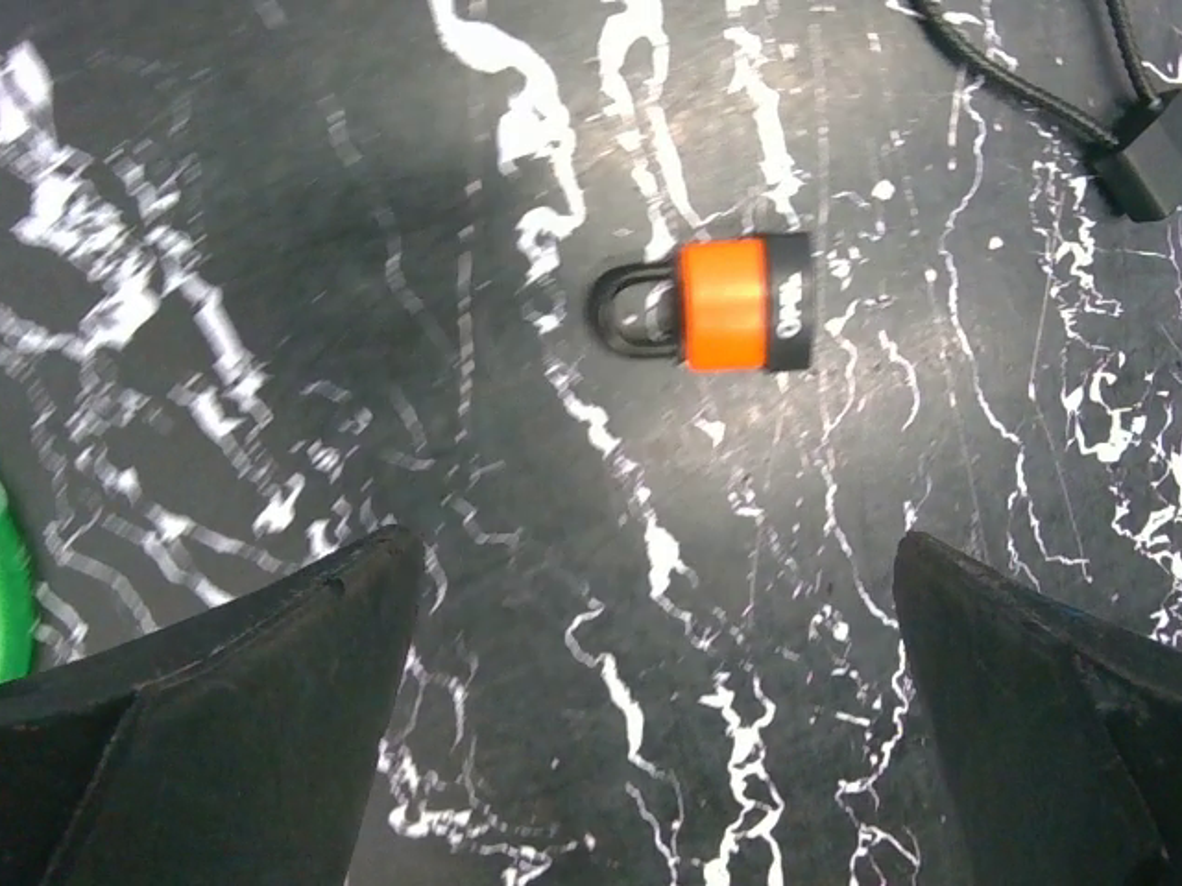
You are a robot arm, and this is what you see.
**teleop here, will the lock seen at (x=743, y=296) fit between the pads at 0.027m open? (Y/N)**
N

**What's the distance to the lock seen at (x=743, y=296) from the camera position (m)? Number only.**
0.256

**Compute the real length of the lock seen at (x=743, y=296). Use m. Number only.**
0.076

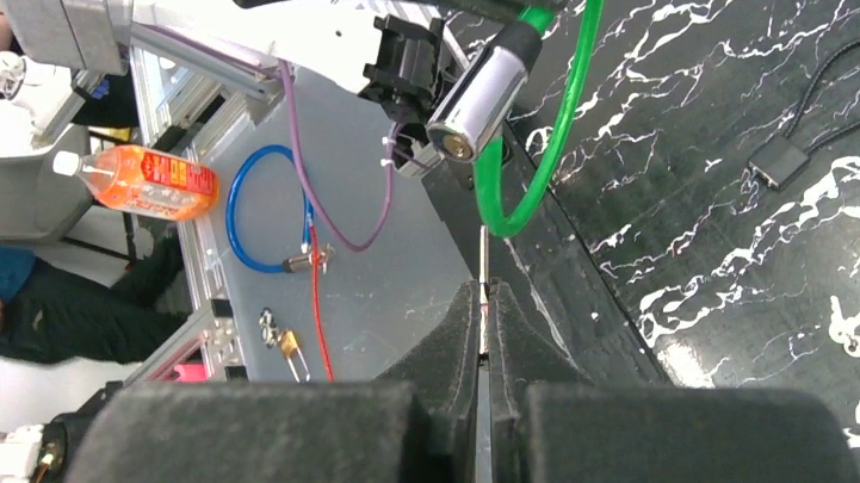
**teleop here, will the orange bottle fit between the pads at 0.06m open? (Y/N)**
N

**What's the distance to the orange bottle from the camera position (m)? Number only.**
0.731

